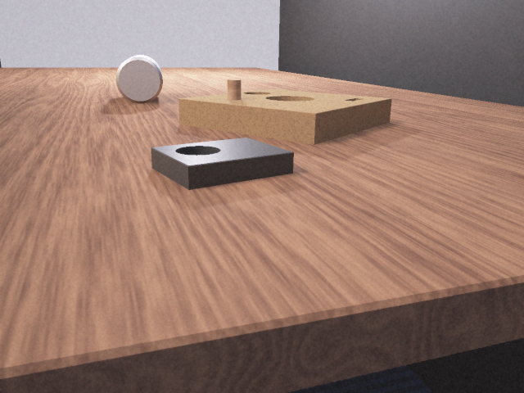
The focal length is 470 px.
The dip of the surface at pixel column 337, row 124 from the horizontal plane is 90 deg.
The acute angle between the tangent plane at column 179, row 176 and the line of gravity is 0 deg.
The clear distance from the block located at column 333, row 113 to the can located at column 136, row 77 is 15.8 cm.
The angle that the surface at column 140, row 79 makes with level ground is 90 deg.
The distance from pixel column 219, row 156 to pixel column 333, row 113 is 17.3 cm.
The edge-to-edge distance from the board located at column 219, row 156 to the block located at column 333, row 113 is 7.5 cm.
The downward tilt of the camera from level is 18 deg.
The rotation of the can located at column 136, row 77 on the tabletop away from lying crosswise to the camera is 78 deg.
